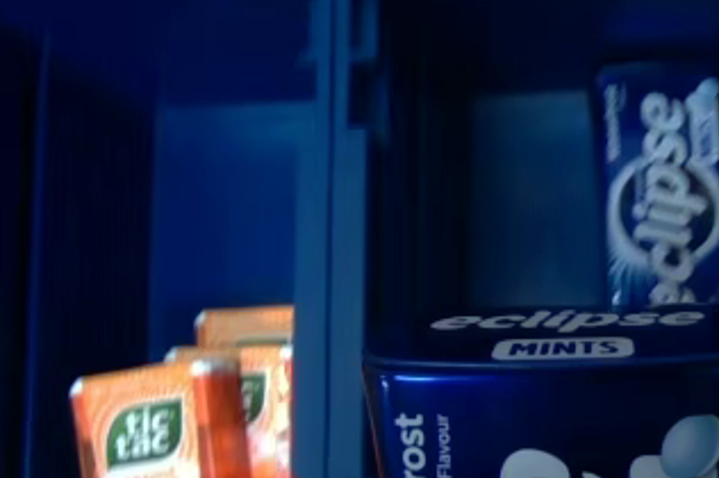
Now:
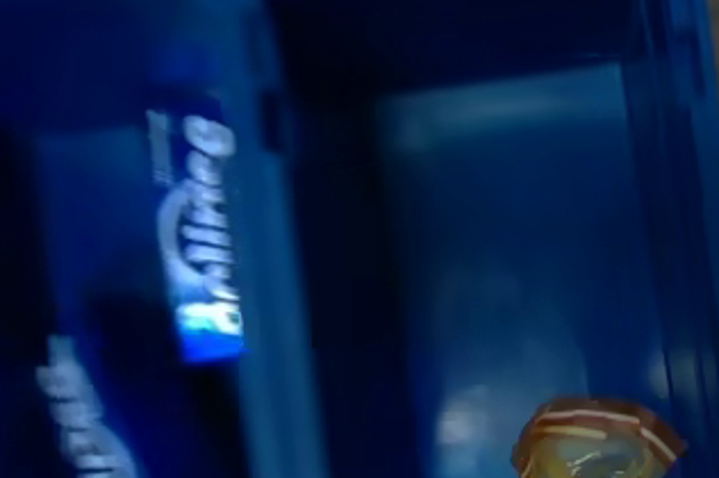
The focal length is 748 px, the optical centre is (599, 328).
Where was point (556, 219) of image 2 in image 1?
out of view
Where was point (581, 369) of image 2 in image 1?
out of view
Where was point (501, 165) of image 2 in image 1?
out of view
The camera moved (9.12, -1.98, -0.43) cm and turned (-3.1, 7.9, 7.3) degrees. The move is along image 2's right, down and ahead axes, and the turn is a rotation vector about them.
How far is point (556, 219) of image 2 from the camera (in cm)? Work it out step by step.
In image 1: out of view, so can't triangulate
Depth ≈ 23.3 cm
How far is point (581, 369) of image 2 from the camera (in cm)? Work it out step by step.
In image 1: out of view, so can't triangulate
Depth ≈ 23.2 cm
